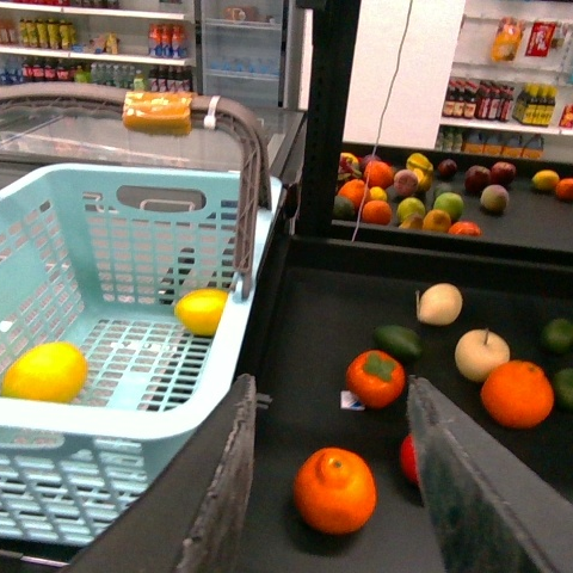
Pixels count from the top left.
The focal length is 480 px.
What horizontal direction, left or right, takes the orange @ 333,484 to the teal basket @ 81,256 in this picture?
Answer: Left
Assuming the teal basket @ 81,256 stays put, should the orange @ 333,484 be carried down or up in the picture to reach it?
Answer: Up
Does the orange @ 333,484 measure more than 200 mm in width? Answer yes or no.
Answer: No
